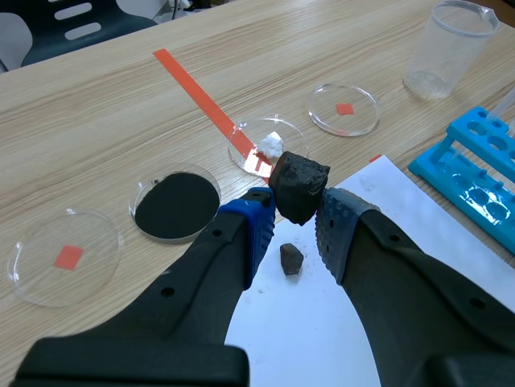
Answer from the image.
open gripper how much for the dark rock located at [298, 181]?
2.4 centimetres
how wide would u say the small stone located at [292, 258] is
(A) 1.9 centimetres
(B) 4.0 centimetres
A
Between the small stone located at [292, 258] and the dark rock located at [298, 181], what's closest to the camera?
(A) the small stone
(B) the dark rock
B
